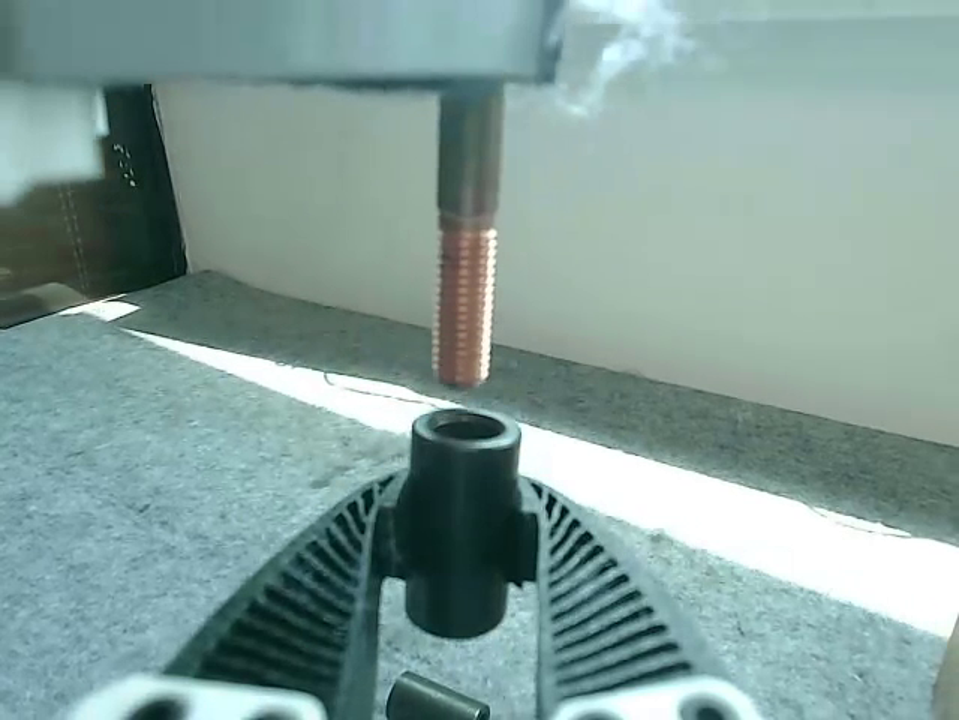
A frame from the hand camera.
true length of the sleeve ... 4.0 cm
breadth of the sleeve ... 2.1 cm
dist the bolt at (466, 308) to the sleeve at (463, 450) ... 2.4 cm
depth reading for the sleeve ... 11.2 cm
sensor-to-bolt distance ... 10.5 cm
